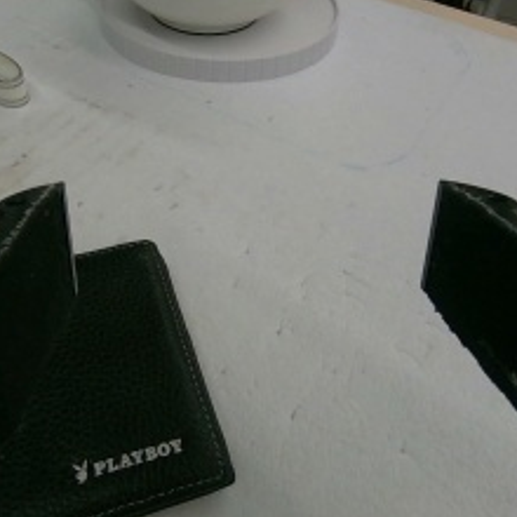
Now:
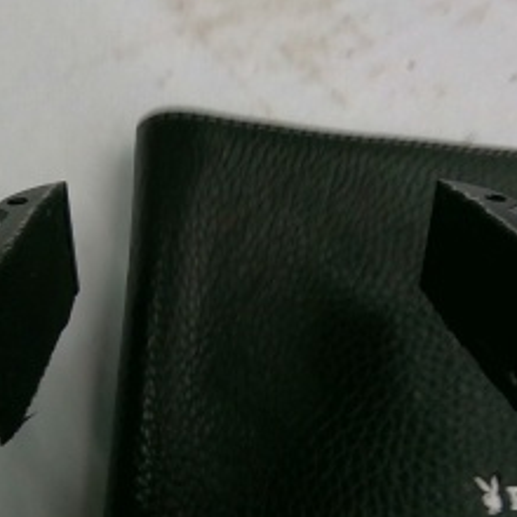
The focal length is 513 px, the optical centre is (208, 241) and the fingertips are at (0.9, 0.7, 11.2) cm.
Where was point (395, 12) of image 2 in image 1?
[70, 171]
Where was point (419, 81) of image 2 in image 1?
[84, 213]
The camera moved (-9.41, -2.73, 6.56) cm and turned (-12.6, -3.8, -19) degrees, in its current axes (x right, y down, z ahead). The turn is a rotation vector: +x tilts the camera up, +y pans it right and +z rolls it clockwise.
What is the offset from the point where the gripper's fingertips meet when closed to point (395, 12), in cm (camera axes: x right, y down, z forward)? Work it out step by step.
Same point in image 1: (70, 171)
Lens distortion: small
Without the rotation = (70, 171) rotated by (12.6, 3.8, 19) degrees = (149, 16)
Shift in x = 149 − 395 = -246 px
Pixels from centre = 149 − 208 = -59 px
Depth = (focal length × move right − pixels from centre × move ahead) ÷ shift = (513 × (-9.41) − (-59) × 6.56) ÷ (-246) = (-4827.33 − (-387.04)) ÷ (-246) = -4440.29 ÷ (-246) = 18.0 cm
Right of the camera = (x − centre x) × depth ÷ focal length = (395 − 208) × 18.0 ÷ 513 = 6.6 cm
Down from the camera = (y − centre y) × depth ÷ focal length = (12 − 241) × 18.0 ÷ 513 = -8.0 cm
From the fingertips = (right, down, depth) − fingertips = (6.6, -8.0, 18.0) − (0.9, 0.7, 11.2) = (5.7, -8.7, 6.8) cm
If I closed now, would that point be between the fingertips? no
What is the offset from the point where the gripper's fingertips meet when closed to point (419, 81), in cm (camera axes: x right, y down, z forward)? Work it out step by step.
Same point in image 1: (84, 213)
Lens distortion: small
Without the rotation = (84, 213) rotated by (12.6, 3.8, 19) degrees = (150, 65)
Shift in x = 150 − 419 = -269 px
Pixels from centre = 150 − 208 = -58 px
Depth = (focal length × move right − pixels from centre × move ahead) ÷ shift = (513 × (-9.41) − (-58) × 6.56) ÷ (-269) = (-4827.33 − (-380.48)) ÷ (-269) = -4446.85 ÷ (-269) = 16.5 cm
Right of the camera = (x − centre x) × depth ÷ focal length = (419 − 208) × 16.5 ÷ 513 = 6.8 cm
Down from the camera = (y − centre y) × depth ÷ focal length = (81 − 241) × 16.5 ÷ 513 = -5.1 cm
From the fingertips = (right, down, depth) − fingertips = (6.8, -5.1, 16.5) − (0.9, 0.7, 11.2) = (5.9, -5.8, 5.3) cm
If I closed now, would that point be between the fingertips? no
